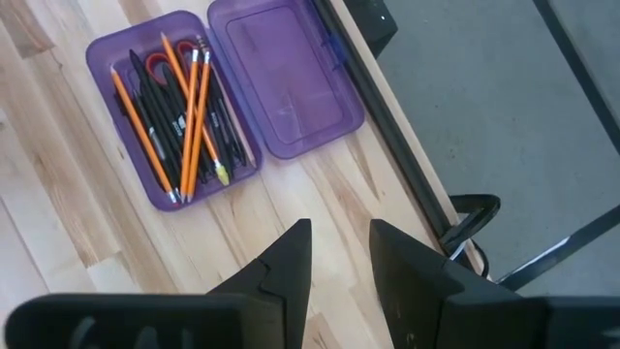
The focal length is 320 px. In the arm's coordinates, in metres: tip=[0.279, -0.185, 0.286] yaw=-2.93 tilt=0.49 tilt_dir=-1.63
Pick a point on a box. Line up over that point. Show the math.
Box: at (276, 62)
Going straight down, the gripper lands at: (289, 216)
Gap right in the image ≈ -0.019 m
Gap up in the image ≈ 0.205 m
Image right, in the arm's axes = (cos(yaw), sin(yaw)) = (cos(-2.93), sin(-2.93)) = (-0.978, -0.210)
Image up, in the arm's axes = (-sin(yaw), cos(yaw)) = (0.210, -0.978)
Move = gap right * image right + gap up * image up = -0.019 * (-0.978, -0.210) + 0.205 * (0.210, -0.978) = (0.062, -0.196) m
Target = tip + move = (0.279, -0.185) + (0.062, -0.196) = (0.341, -0.381) m
Distance to move = sqrt(0.062^2 + (-0.196)^2) = 0.206 m
Lined up already (within 0.02 m)? 0.206 >= 0.02, so no
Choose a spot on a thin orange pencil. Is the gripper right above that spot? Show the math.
Thin orange pencil: at (195, 53)
Going straight down, the gripper lands at: (289, 216)
Gap right in the image ≈ -0.118 m
Gap up in the image ≈ 0.196 m
Image right, in the arm's axes = (cos(yaw), sin(yaw)) = (cos(-2.93), sin(-2.93)) = (-0.978, -0.210)
Image up, in the arm's axes = (-sin(yaw), cos(yaw)) = (0.210, -0.978)
Move = gap right * image right + gap up * image up = -0.118 * (-0.978, -0.210) + 0.196 * (0.210, -0.978) = (0.157, -0.167) m
Target = tip + move = (0.279, -0.185) + (0.157, -0.167) = (0.436, -0.352) m
Distance to move = sqrt(0.157^2 + (-0.167)^2) = 0.229 m
Lined up (within 0.02 m)? 0.229 >= 0.02, so no
